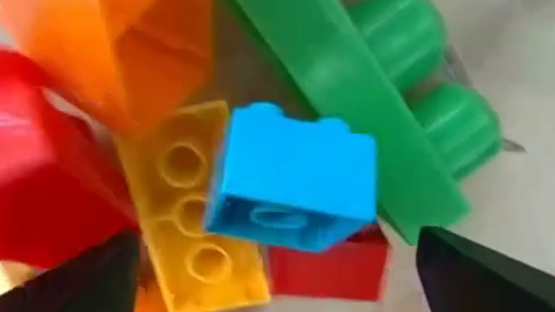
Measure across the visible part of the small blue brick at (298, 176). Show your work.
Real size ~ 2.8 cm
Edges: (283, 246), (310, 123)
Apparent size = sqrt((310 - 283)**2 + (246 - 123)**2) = 126 px
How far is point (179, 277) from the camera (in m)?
0.122
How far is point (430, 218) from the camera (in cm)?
12.2
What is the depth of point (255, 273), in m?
0.123
